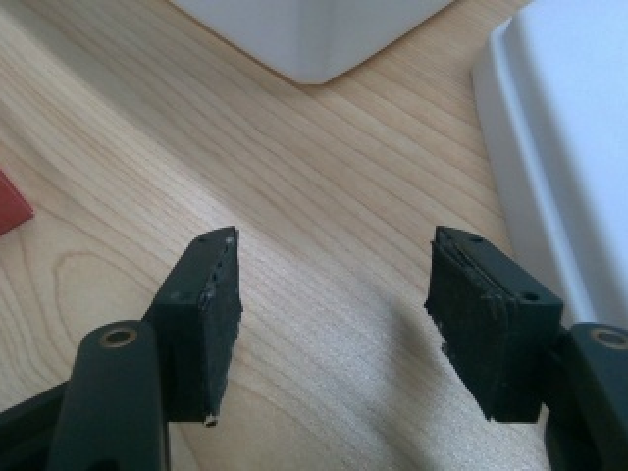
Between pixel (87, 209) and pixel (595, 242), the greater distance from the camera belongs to pixel (87, 209).
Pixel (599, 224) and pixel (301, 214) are 3.1 inches apart.
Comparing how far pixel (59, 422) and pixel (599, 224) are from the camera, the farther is pixel (599, 224).
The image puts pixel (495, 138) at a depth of 5.8 inches.
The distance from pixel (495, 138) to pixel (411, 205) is 1.5 inches.
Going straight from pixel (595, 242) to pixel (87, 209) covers 5.7 inches.
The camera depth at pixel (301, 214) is 5.3 inches.
